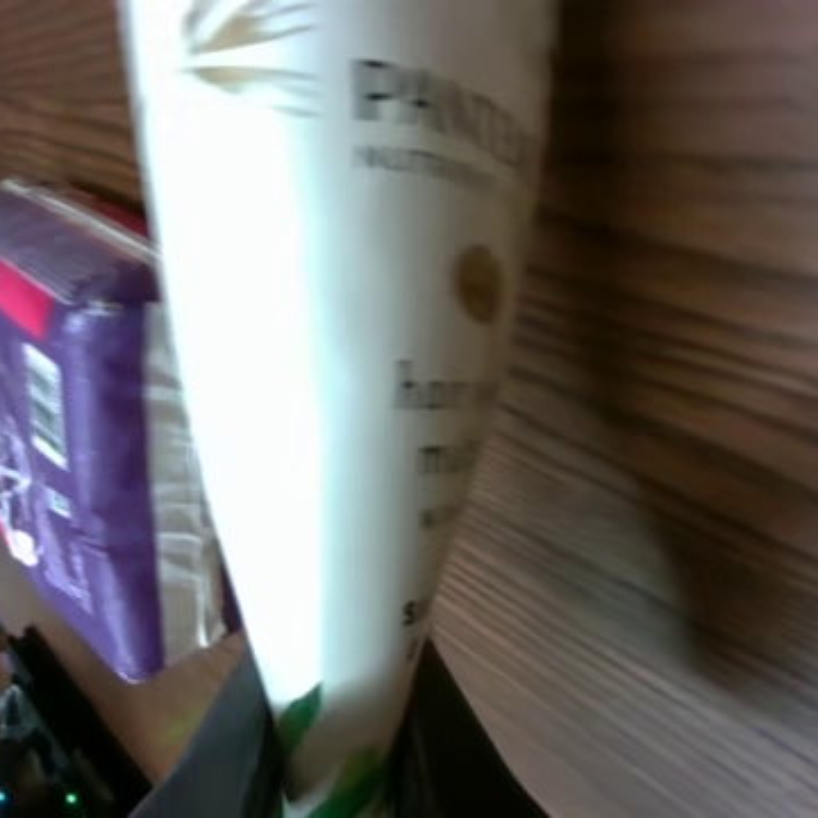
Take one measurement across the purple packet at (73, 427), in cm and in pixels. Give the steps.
Physical span ≈ 16.6 cm
Edges: (19, 183), (130, 679)
Span in the image = √((130 − 19)² + (679 − 183)²) = 508 px
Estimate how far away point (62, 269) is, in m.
0.192
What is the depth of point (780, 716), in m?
0.127
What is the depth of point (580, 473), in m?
0.144
